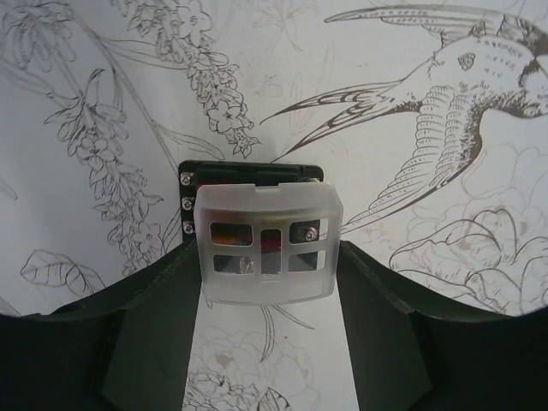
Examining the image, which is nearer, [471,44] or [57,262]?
[471,44]

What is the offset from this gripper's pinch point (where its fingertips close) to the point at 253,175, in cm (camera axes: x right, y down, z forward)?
(-0.6, -3.5, 4.1)

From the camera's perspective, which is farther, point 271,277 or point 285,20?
point 285,20

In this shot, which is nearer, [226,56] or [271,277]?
[271,277]

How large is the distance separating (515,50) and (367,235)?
0.408ft

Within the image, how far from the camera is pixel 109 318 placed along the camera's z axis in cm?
6.6

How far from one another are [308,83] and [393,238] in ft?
0.348

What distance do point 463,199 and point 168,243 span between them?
0.185 m

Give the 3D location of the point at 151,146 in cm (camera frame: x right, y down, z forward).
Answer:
(-7.3, -3.6, 20.1)

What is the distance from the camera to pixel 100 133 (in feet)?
0.656

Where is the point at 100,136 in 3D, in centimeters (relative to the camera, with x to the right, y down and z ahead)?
(-10.5, -4.2, 20.1)

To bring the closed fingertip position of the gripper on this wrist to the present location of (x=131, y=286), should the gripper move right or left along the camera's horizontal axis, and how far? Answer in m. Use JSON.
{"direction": "left", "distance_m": 0.033}

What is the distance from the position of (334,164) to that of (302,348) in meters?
0.133

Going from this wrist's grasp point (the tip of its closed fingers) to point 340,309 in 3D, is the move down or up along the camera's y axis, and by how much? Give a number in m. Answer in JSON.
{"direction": "down", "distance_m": 0.052}

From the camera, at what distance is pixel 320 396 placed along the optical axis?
25.0cm

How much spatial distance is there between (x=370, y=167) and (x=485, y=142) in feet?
0.211

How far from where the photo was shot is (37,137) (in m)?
0.204

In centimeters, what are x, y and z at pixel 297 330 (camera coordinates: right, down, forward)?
(1.6, 8.6, 23.3)

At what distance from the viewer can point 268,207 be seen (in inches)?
5.20

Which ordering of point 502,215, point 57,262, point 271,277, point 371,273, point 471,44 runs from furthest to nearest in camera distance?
point 57,262
point 502,215
point 471,44
point 271,277
point 371,273

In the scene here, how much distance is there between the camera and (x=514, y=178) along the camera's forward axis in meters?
0.192

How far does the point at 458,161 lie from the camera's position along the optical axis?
19.1 cm

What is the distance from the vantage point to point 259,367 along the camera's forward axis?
0.807 feet

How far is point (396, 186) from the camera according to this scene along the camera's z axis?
19.8 cm

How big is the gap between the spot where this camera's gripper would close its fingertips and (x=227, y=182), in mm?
57

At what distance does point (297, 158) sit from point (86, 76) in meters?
0.130

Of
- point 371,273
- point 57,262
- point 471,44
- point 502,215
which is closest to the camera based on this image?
point 371,273
